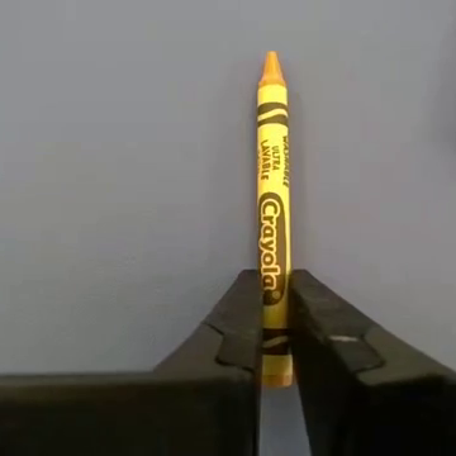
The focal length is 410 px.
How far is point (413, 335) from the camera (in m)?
0.109
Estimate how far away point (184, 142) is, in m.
0.115
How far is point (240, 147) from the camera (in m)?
0.115
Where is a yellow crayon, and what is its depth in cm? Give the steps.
Pixel: (271, 190)
Opposite edges: (271, 51), (276, 386)
Apparent span = √((276 - 271)² + (386 - 51)²) = 335 px
Actual span ≈ 9.1 cm
Depth = focal length × actual span / apparent span = 410 × 9.1 / 335 = 11.1 cm
